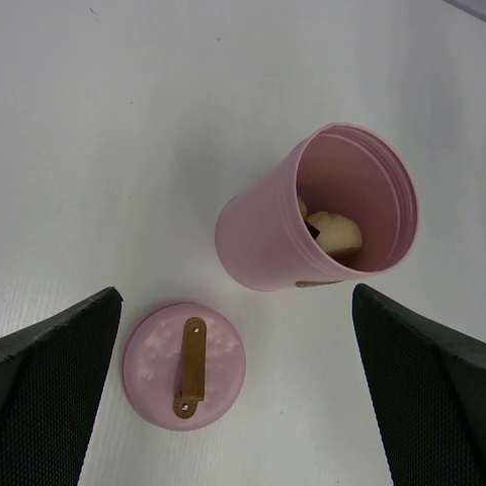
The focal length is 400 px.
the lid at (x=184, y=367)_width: 10.6 cm
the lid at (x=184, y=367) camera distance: 32.6 cm
